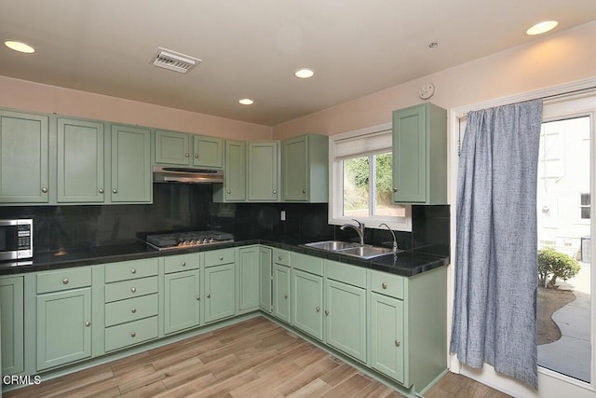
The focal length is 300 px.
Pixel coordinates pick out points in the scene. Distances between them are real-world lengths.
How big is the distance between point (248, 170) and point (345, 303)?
6.64ft

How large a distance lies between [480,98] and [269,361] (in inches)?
110

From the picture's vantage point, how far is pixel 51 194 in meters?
2.55

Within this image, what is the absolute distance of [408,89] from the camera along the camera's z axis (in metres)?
2.75

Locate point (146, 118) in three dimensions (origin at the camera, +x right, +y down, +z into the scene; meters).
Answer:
(-1.72, -0.91, 3.37)

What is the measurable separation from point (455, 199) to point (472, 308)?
0.85 meters

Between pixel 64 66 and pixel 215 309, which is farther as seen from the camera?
pixel 215 309

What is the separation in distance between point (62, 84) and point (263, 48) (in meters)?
2.07

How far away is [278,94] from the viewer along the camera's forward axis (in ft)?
10.2

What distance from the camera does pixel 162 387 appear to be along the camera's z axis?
2.26 meters

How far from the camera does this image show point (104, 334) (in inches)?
101

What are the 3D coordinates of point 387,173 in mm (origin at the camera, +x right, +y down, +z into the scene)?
(921, -258, 3039)

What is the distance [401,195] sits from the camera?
2.45 meters

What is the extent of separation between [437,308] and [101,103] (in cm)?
373

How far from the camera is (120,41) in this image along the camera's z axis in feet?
6.66

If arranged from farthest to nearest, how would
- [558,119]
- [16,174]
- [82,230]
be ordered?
1. [82,230]
2. [16,174]
3. [558,119]

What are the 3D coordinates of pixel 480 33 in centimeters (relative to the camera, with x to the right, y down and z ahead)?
(120, -109, 195)

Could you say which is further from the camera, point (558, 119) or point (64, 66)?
point (64, 66)

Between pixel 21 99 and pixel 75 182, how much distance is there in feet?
2.97

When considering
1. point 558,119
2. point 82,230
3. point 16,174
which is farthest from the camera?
point 82,230

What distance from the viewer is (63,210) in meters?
2.86

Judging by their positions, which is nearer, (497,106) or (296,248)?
(497,106)

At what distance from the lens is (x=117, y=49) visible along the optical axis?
2.15 meters
